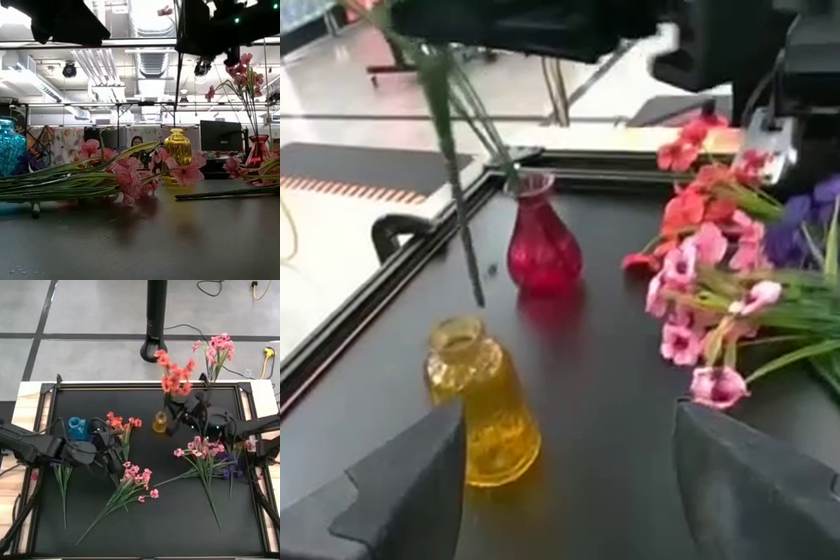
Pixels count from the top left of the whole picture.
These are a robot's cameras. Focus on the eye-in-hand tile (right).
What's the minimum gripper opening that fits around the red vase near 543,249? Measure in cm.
About 5.3 cm.
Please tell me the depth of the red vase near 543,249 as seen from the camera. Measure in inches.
About 19.6 in.
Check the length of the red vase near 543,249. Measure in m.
About 0.109 m.
